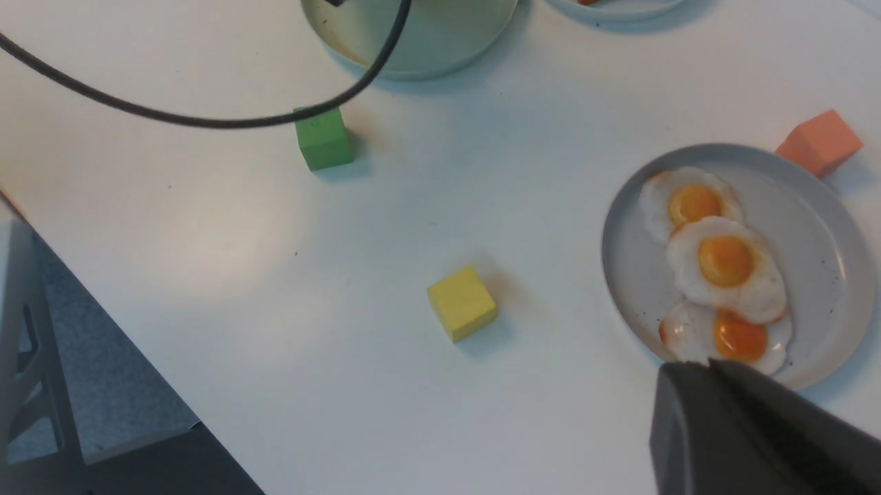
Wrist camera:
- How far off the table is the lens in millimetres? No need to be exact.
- 433 millimeters.
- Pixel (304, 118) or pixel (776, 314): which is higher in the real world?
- Pixel (304, 118).
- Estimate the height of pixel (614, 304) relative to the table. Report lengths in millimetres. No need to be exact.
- 17 millimeters.
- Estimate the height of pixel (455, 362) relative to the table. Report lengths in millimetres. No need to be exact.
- 0 millimeters.
